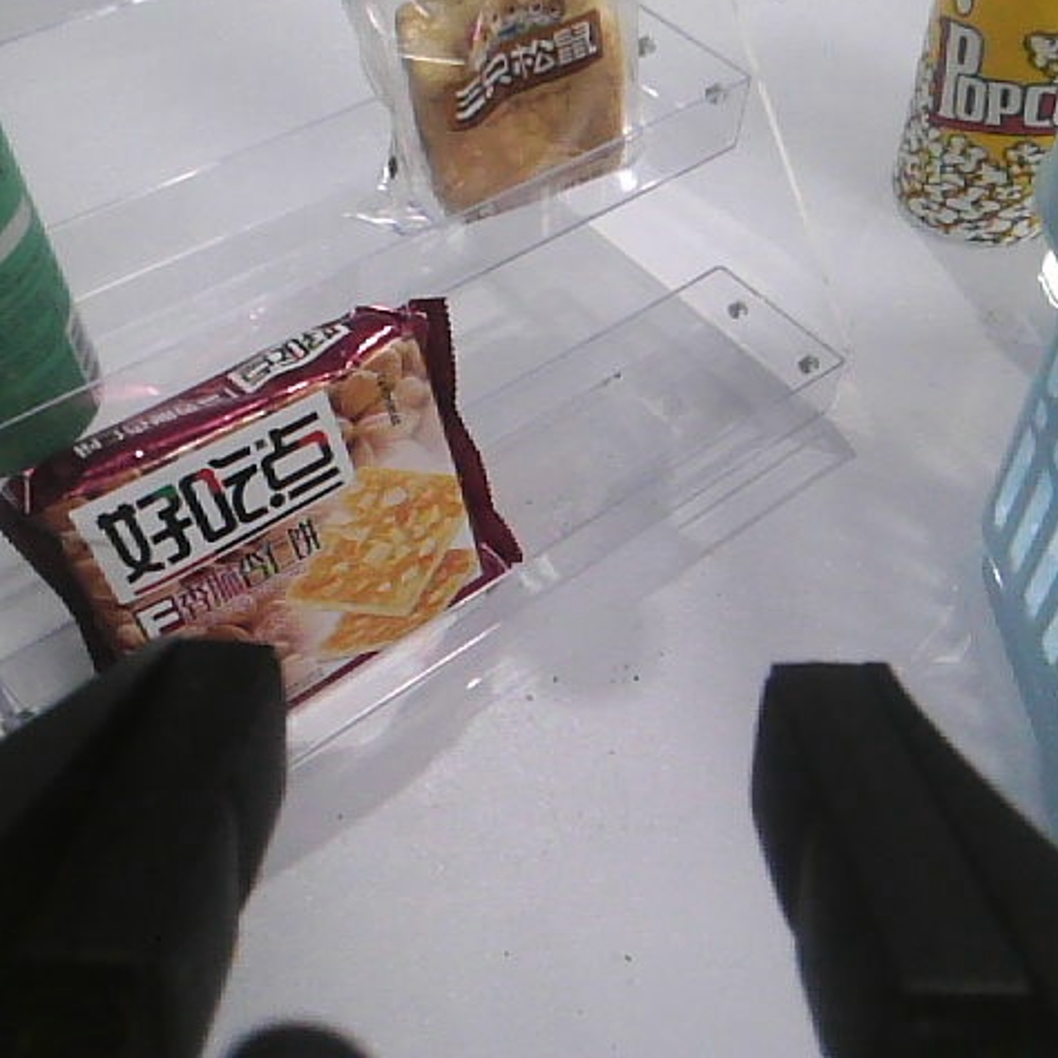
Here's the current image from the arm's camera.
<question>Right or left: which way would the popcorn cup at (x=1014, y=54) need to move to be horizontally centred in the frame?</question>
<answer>left</answer>
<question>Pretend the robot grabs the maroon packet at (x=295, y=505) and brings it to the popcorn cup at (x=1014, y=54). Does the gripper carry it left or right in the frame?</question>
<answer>right</answer>
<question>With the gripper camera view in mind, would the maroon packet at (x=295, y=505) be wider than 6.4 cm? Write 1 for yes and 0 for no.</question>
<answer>1</answer>
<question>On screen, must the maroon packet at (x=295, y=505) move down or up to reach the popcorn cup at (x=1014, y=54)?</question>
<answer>up</answer>
